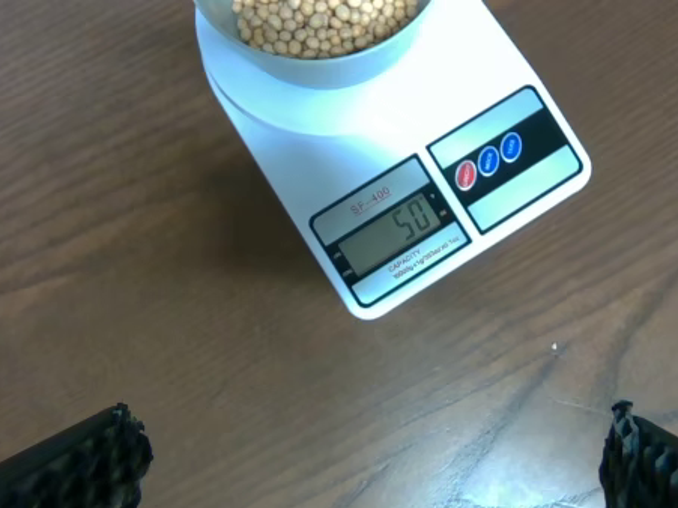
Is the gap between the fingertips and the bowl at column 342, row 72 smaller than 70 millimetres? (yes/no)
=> No
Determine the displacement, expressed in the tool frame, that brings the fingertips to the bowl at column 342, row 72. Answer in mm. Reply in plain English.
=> The gripper should go 16 millimetres to the left, 56 millimetres up and 162 millimetres forward.
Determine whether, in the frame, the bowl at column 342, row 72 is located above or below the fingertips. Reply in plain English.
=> The bowl at column 342, row 72 appears above the fingertips in the frame.
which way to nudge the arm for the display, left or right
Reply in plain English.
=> Pretty sure it's right.
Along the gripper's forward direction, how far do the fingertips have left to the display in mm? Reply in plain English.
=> 170 millimetres.
